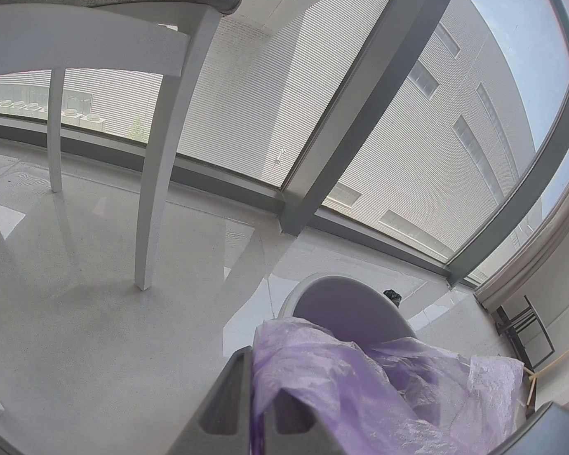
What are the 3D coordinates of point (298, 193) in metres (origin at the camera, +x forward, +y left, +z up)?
(0.674, -0.044, 0.106)

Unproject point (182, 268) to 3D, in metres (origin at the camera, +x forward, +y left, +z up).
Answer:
(0.409, 0.212, -0.085)

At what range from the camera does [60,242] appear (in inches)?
11.00

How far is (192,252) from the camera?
45.4 centimetres

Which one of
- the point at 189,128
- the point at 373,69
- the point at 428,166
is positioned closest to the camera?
the point at 373,69

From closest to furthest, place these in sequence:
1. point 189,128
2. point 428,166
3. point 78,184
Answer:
point 78,184, point 189,128, point 428,166

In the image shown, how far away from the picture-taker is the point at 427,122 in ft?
2.326

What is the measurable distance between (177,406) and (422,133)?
1066 mm

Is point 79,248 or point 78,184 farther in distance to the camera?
point 78,184

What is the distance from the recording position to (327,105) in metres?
0.627

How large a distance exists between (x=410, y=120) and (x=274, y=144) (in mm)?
512

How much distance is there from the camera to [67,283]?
0.244 meters

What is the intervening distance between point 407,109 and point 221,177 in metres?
0.695

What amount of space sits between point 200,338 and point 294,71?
0.711 meters

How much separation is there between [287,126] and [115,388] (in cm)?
75.7

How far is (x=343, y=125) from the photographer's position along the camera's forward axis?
21.52 inches

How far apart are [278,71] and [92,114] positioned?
0.588 meters

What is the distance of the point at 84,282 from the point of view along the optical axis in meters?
0.265

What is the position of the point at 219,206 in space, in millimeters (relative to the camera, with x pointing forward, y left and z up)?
(633, 196, 65)

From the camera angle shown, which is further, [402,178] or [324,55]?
[402,178]

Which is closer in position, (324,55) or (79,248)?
(79,248)

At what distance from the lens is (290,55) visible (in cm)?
51.8

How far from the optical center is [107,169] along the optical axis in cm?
48.8
